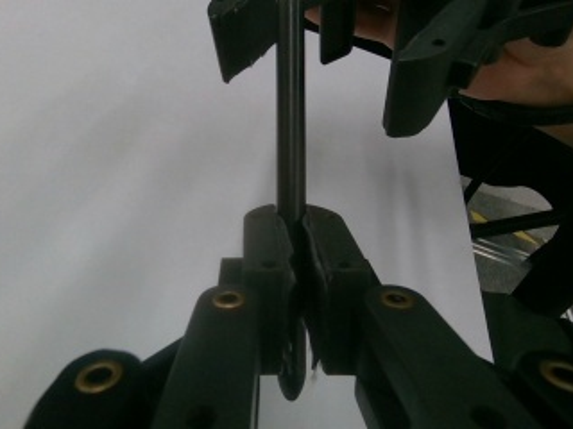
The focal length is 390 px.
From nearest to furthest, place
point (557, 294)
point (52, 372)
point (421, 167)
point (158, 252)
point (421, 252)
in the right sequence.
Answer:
point (52, 372), point (158, 252), point (421, 252), point (421, 167), point (557, 294)

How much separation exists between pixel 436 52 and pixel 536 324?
13.26 inches

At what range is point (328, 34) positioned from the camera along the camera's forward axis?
17.9 centimetres

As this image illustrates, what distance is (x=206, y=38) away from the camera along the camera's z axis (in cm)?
37.7

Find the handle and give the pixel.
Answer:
(289,117)

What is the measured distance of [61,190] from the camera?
0.659 feet

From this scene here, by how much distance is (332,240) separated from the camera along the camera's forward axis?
0.291 ft

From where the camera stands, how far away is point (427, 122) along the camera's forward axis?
0.375ft

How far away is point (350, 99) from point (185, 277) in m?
0.262

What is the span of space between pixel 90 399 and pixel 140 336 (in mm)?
122

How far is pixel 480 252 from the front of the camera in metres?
1.197

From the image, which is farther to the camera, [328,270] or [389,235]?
[389,235]

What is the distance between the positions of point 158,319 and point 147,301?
1.0cm

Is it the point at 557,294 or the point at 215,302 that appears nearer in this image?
the point at 215,302

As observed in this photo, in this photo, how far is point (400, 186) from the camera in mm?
305

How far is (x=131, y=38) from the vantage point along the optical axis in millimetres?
336

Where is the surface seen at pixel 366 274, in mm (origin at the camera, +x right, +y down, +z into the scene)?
(15, 12, 77)

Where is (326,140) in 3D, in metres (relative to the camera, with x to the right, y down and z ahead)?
(0.032, -0.060, 0.317)
